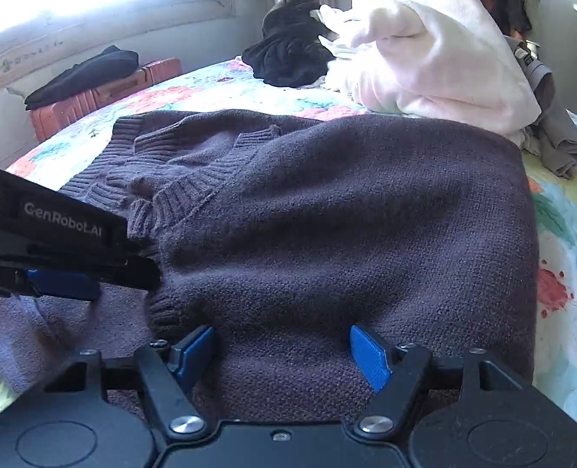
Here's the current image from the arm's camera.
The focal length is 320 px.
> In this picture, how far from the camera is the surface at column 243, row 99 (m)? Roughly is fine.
Around 0.51 metres.
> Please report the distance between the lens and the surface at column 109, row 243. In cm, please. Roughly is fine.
About 11 centimetres from the camera.
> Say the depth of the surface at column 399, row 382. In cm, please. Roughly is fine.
Roughly 7 centimetres from the viewpoint.
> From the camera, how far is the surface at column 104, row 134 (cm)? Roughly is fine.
Looks like 48 centimetres.
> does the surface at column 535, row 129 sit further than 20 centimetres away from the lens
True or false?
True.
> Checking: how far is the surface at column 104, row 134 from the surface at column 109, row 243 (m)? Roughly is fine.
About 0.49 metres, straight-line.
